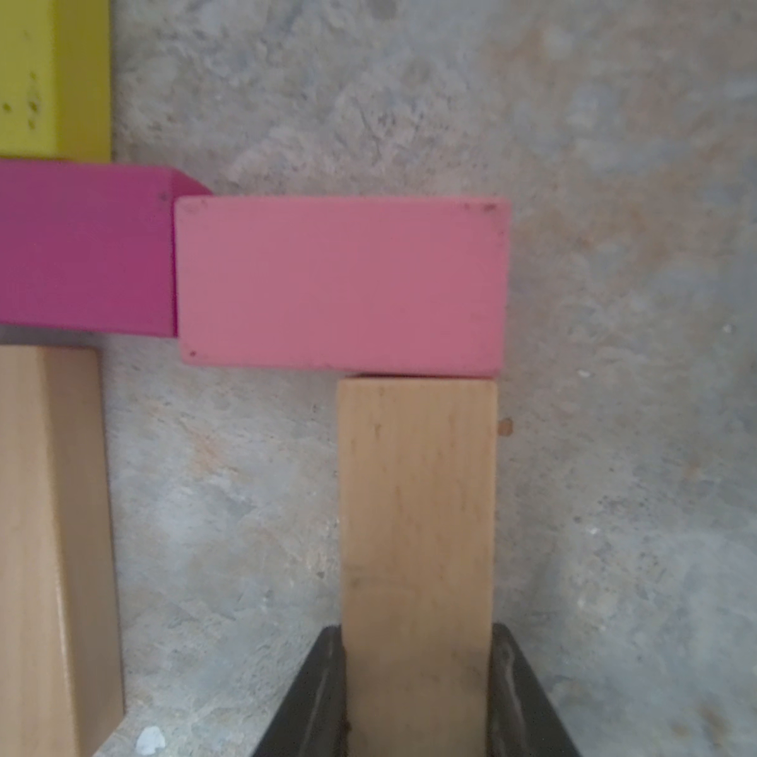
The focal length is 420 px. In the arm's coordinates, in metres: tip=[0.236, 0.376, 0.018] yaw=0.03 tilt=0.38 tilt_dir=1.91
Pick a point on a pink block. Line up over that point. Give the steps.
Pink block: pixel (24, 243)
Spot straight below the gripper: (414, 642)
Offset right in the image ≈ -0.077 m
Offset up in the image ≈ 0.079 m
Image right, in the arm's axes = (cos(yaw), sin(yaw)) = (cos(0.03), sin(0.03)) = (1.000, 0.030)
Image up, in the arm's axes = (-sin(yaw), cos(yaw)) = (-0.030, 1.000)
Move = offset right · image right + offset up · image up = -0.077 · (1.000, 0.030) + 0.079 · (-0.030, 1.000) = (-0.079, 0.077) m
Goal = tip + move = (0.236, 0.376) + (-0.079, 0.077) = (0.157, 0.453) m
Length of the move = √((-0.079)² + 0.077²) = 0.110 m
Lined up before moving (within 0.02 m)? 0.110 ≥ 0.02, so no
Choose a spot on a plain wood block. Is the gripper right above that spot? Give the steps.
Plain wood block: pixel (11, 403)
Spot straight below the gripper: (414, 642)
Offset right in the image ≈ -0.085 m
Offset up in the image ≈ 0.050 m
Image right, in the arm's axes = (cos(yaw), sin(yaw)) = (cos(0.03), sin(0.03)) = (1.000, 0.030)
Image up, in the arm's axes = (-sin(yaw), cos(yaw)) = (-0.030, 1.000)
Move = offset right · image right + offset up · image up = -0.085 · (1.000, 0.030) + 0.050 · (-0.030, 1.000) = (-0.087, 0.047) m
Goal = tip + move = (0.236, 0.376) + (-0.087, 0.047) = (0.149, 0.423) m
Length of the move = √((-0.087)² + 0.047²) = 0.099 m
Lined up (within 0.02 m)? 0.099 ≥ 0.02, so no
